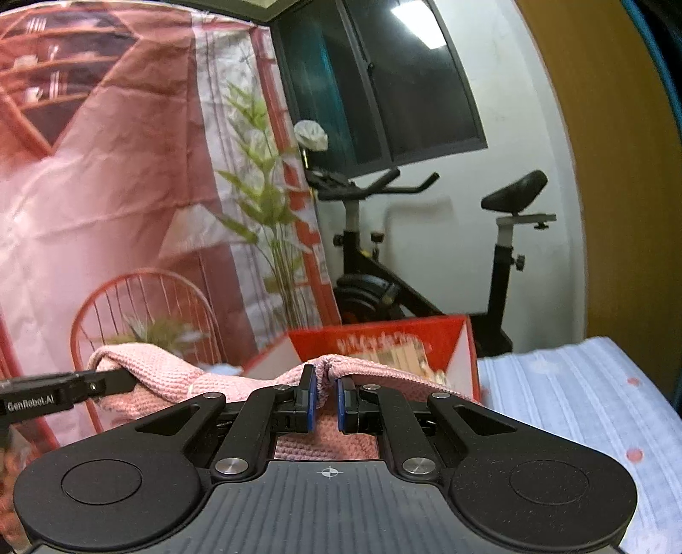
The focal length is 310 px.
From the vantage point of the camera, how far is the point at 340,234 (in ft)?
4.147

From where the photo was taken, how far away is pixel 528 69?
0.800 metres

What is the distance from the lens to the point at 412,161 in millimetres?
1310

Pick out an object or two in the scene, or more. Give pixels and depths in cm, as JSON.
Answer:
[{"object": "red strawberry box", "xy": [407, 337], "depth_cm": 47.8}]

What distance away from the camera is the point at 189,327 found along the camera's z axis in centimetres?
78.3

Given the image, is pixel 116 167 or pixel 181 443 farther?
pixel 116 167

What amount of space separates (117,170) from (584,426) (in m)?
1.025

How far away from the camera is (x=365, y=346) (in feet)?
1.663

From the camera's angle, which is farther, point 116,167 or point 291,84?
point 291,84

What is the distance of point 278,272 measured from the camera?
1029 millimetres

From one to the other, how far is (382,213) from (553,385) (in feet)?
3.807

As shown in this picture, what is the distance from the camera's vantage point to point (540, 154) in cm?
92.3

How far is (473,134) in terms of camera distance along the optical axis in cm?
115.7

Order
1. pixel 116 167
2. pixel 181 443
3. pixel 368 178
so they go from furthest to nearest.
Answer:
pixel 368 178
pixel 116 167
pixel 181 443

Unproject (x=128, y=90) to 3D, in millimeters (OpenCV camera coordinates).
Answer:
(-531, -558, 596)

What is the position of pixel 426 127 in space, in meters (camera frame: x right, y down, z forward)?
(0.460, -0.794, 1.279)

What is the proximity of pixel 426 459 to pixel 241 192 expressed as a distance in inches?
38.22

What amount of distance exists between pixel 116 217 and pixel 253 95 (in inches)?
25.73
